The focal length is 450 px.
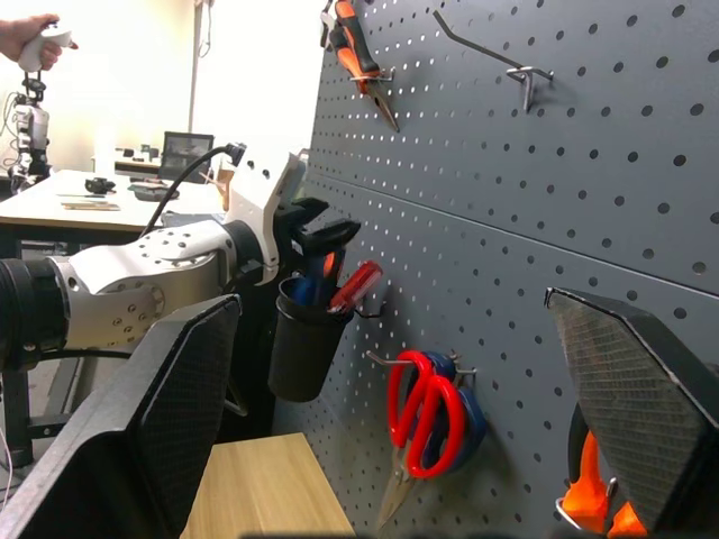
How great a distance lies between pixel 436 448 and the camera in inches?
13.02

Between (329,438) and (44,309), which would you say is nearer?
(44,309)

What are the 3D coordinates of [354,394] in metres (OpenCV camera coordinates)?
(0.000, 0.146, 0.513)

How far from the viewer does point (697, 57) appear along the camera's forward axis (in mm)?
205

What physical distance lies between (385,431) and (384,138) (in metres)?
0.303

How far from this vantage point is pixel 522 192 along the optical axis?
29.3 centimetres

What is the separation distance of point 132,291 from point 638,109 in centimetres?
30.6

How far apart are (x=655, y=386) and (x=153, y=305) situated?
279 mm

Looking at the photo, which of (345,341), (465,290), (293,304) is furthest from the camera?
(345,341)

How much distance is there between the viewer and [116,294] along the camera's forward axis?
0.878 feet

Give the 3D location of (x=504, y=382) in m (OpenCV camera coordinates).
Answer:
(0.104, 0.078, 0.304)

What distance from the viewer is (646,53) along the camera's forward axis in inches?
8.83

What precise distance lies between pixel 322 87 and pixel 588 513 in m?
0.577

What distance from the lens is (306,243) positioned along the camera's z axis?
1.243ft

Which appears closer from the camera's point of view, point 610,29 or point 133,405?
point 133,405

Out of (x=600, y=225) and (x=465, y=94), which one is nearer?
(x=600, y=225)

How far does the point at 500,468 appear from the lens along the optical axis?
1.001ft

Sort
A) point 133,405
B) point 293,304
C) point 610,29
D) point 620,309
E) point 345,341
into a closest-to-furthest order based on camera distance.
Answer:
point 133,405, point 620,309, point 610,29, point 293,304, point 345,341

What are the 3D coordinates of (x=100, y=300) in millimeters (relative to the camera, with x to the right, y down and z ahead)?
(-155, 19, 266)

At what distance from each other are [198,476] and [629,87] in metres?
0.268

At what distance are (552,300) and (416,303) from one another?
0.975 feet

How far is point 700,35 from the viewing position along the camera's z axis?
0.668 ft

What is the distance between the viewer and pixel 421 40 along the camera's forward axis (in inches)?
15.85
